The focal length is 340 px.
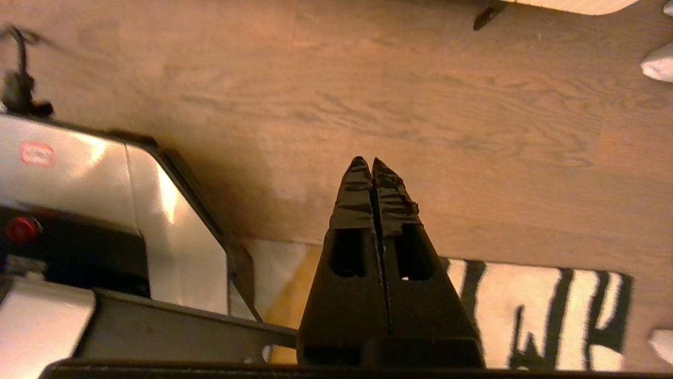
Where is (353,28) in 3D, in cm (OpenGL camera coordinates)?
(2.9, 29.3, -61.3)

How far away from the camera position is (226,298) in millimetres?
418

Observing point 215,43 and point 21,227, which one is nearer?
point 21,227

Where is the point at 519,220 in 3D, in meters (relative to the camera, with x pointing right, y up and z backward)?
(0.346, -0.057, -0.643)

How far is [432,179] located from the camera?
0.638 m

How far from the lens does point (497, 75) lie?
0.633 m

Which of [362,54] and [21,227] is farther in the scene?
[362,54]

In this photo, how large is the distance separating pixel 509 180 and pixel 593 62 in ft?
0.897

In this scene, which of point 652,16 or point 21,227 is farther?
point 652,16

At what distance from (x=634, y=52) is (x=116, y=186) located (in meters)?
0.889

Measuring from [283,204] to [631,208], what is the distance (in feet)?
2.183

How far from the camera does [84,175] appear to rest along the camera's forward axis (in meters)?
0.379

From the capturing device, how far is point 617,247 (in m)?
0.646

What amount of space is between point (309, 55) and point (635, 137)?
63.7 cm

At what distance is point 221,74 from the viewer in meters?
0.595

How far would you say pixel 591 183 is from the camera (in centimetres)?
64.4

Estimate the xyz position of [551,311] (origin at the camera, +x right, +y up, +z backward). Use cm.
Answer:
(41.1, -23.2, -64.7)

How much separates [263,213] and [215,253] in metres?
0.227

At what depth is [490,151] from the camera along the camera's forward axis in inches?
25.14

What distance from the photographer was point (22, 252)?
38.9cm

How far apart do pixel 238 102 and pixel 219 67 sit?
66 millimetres
